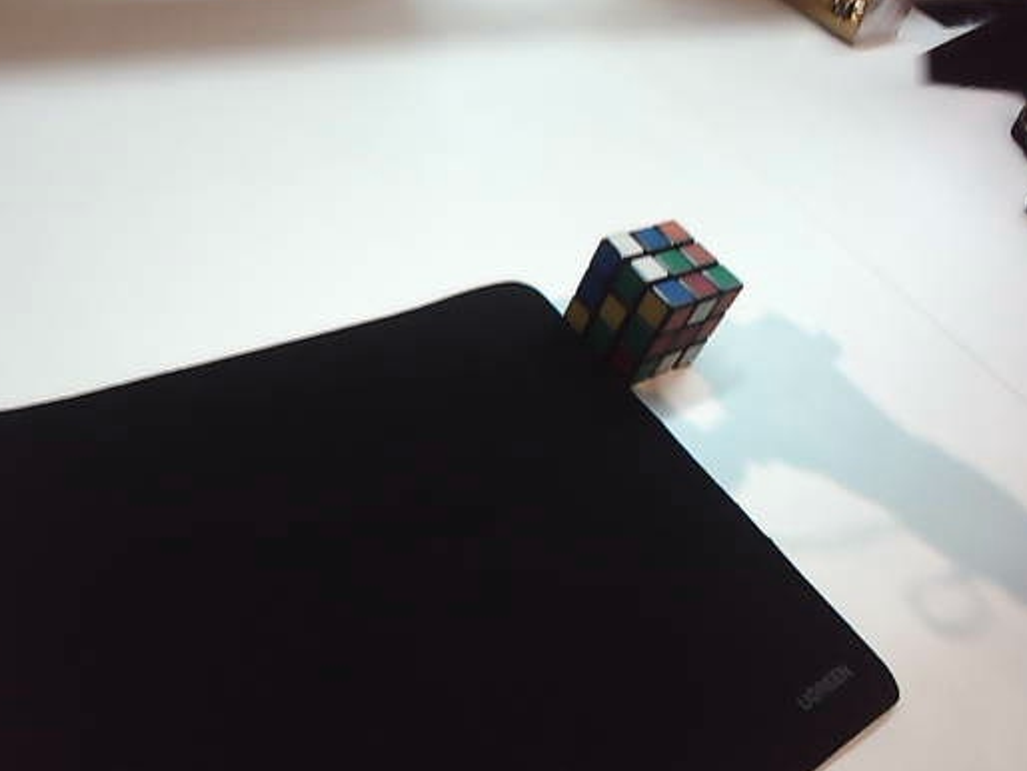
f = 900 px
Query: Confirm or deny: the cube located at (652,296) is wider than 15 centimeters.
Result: Nope
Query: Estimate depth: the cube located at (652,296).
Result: Approximately 45.4 centimeters
